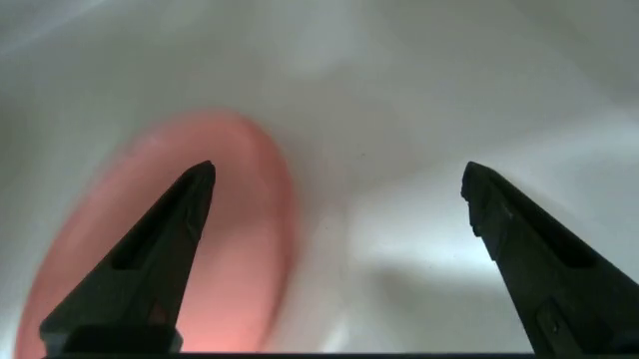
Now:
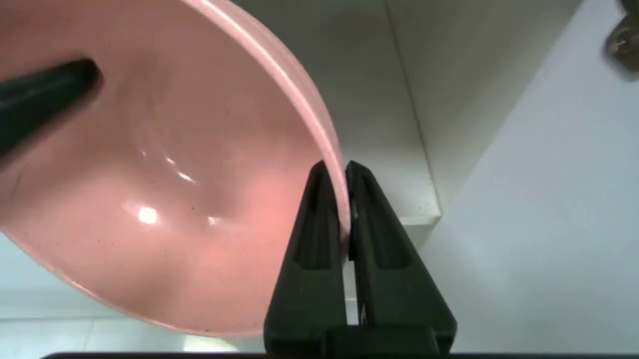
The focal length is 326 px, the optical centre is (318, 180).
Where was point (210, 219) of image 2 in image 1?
out of view
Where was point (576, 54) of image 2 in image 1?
out of view
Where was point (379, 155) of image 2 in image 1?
[536, 148]
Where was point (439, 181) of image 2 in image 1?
out of view
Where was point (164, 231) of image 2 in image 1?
out of view
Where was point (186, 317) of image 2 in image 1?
out of view
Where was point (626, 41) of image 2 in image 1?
out of view
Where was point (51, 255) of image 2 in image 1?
out of view
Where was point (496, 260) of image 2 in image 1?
out of view
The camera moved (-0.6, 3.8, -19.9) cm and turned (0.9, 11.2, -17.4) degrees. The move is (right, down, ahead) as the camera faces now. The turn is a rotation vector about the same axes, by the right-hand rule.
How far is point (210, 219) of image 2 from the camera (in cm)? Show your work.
Match in image 1: out of view, so can't triangulate
Depth ≈ 17.4 cm
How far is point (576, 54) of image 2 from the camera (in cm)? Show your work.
Match in image 1: out of view, so can't triangulate
Depth ≈ 15.3 cm
